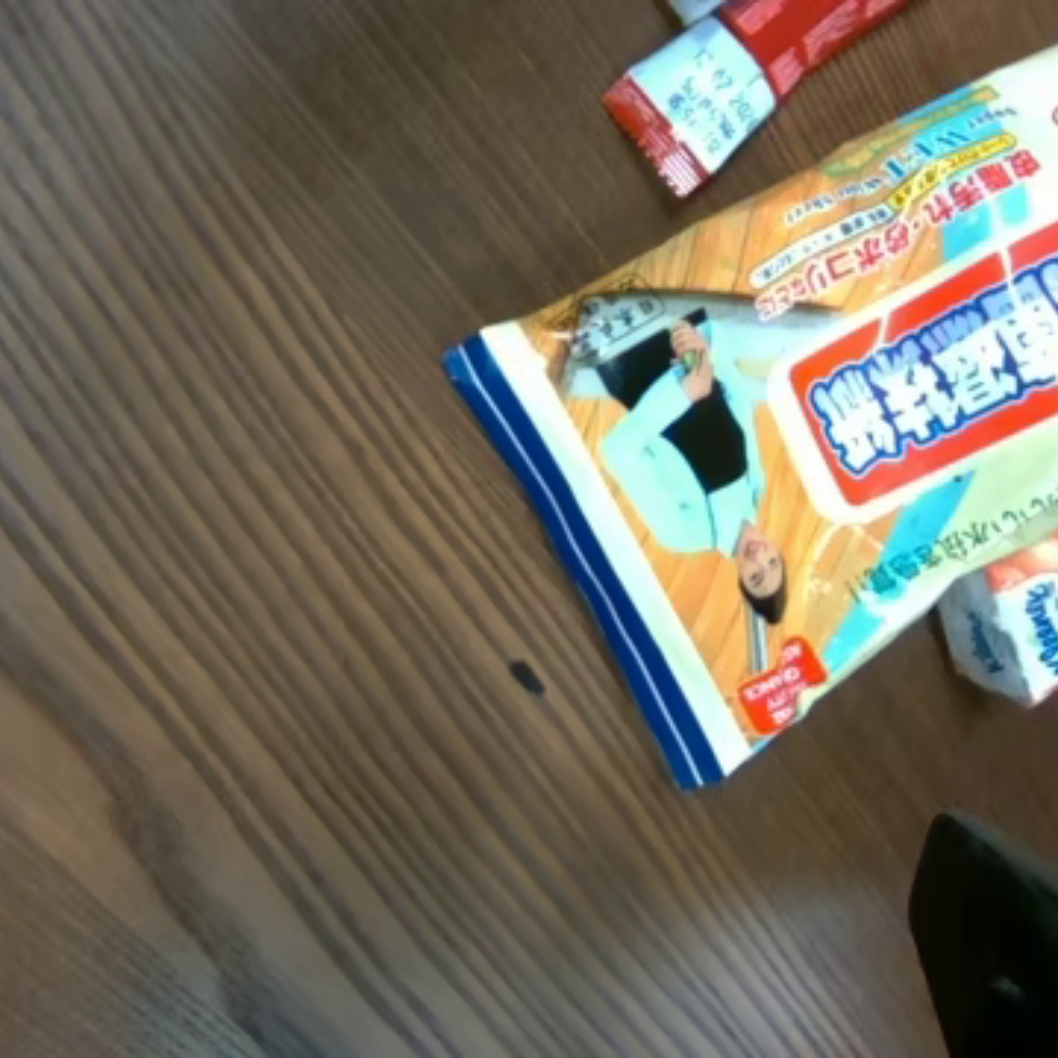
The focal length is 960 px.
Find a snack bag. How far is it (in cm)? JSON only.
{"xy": [1041, 321], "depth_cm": 23.2}
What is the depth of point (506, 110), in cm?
23.9
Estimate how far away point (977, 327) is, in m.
0.237
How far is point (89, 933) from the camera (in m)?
0.262
